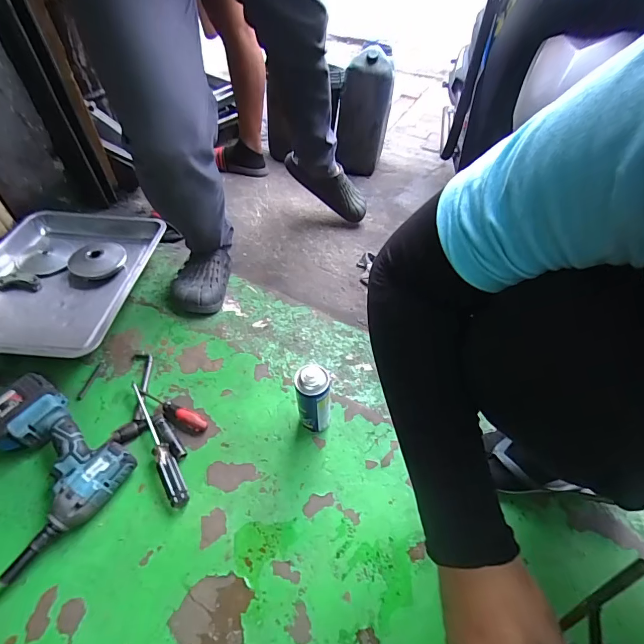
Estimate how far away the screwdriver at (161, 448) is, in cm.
65.1
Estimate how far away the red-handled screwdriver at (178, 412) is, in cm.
67.9
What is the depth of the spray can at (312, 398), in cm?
62.5
